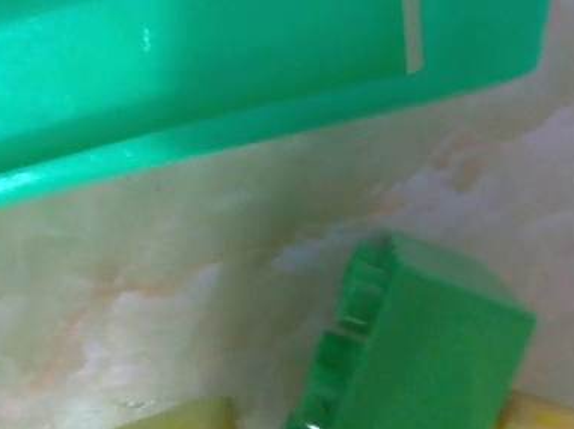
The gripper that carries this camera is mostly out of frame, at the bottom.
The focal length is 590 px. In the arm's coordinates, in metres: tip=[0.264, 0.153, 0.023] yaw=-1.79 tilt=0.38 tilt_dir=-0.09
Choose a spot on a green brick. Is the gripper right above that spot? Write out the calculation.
Green brick: at (413, 402)
Going straight down, the gripper lands at: (358, 421)
Gap right in the picture ≈ 0.008 m
Gap up in the picture ≈ 0.010 m
Picture right, in the arm's axes = (cos(yaw), sin(yaw)) = (cos(-1.79), sin(-1.79)) = (-0.217, -0.976)
Picture up, in the arm's axes = (-sin(yaw), cos(yaw)) = (0.976, -0.217)
Move = gap right * picture right + gap up * picture up = 0.008 * (-0.217, -0.976) + 0.010 * (0.976, -0.217) = (0.008, -0.010) m
Goal = tip + move = (0.264, 0.153) + (0.008, -0.010) = (0.272, 0.143) m
Length of the move = sqrt(0.008^2 + (-0.010)^2) = 0.013 m
Lined up (within 0.02 m)? 0.013 < 0.02, so yes
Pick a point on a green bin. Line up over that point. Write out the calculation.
Green bin: at (208, 56)
Going straight down, the gripper lands at: (358, 421)
Gap right in the picture ≈ -0.014 m
Gap up in the picture ≈ 0.053 m
Picture right, in the arm's axes = (cos(yaw), sin(yaw)) = (cos(-1.79), sin(-1.79)) = (-0.217, -0.976)
Picture up, in the arm's axes = (-sin(yaw), cos(yaw)) = (0.976, -0.217)
Move = gap right * picture right + gap up * picture up = -0.014 * (-0.217, -0.976) + 0.053 * (0.976, -0.217) = (0.055, 0.002) m
Goal = tip + move = (0.264, 0.153) + (0.055, 0.002) = (0.319, 0.155) m
Length of the move = sqrt(0.055^2 + 0.002^2) = 0.055 m
Already lined up (within 0.02 m)? 0.055 >= 0.02, so no
